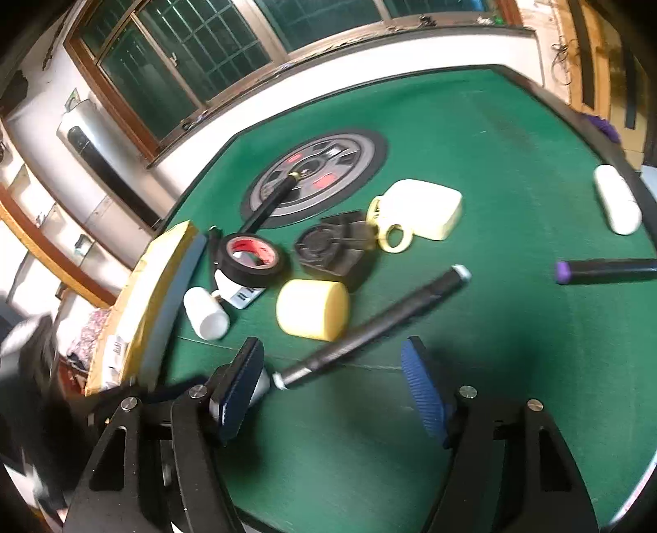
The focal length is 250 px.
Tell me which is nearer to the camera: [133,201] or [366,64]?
[366,64]

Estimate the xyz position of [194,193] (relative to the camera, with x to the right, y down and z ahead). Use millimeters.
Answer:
(-338, -212, 542)

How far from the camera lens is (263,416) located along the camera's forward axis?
0.16 meters

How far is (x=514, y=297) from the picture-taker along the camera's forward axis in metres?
0.13

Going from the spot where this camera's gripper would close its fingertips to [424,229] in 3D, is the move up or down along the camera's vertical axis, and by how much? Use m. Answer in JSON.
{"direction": "up", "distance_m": 0.074}

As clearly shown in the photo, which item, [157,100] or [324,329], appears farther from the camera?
[157,100]

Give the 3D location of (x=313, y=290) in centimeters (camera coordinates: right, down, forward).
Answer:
(-1.0, 0.7, 15.7)

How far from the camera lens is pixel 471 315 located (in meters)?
0.14

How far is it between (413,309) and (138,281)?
453 mm

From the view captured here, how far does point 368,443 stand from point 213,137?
5.867ft

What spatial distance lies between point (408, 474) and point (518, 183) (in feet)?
0.82

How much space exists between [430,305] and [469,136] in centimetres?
23.7

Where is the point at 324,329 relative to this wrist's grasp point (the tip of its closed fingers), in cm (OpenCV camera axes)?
(-0.4, -0.5, 2.3)

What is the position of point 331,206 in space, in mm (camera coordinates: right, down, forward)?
(2, -76, 261)

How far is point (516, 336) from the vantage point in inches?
4.74

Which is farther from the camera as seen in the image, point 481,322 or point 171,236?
point 171,236

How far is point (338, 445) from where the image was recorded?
0.13m

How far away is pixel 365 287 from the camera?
0.19m

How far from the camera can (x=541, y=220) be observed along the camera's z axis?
0.486 feet

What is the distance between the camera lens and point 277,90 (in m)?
1.08

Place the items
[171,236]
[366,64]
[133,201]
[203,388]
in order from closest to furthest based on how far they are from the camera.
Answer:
1. [203,388]
2. [171,236]
3. [366,64]
4. [133,201]

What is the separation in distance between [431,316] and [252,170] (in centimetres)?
42.2

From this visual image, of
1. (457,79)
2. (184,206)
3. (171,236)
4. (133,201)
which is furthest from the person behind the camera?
(133,201)

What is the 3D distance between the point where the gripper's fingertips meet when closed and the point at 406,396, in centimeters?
5.6

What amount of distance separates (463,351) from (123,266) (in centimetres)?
213.2

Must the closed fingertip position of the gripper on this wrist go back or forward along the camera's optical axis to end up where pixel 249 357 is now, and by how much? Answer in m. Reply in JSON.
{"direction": "back", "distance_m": 0.034}

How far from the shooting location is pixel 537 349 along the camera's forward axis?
0.11 metres
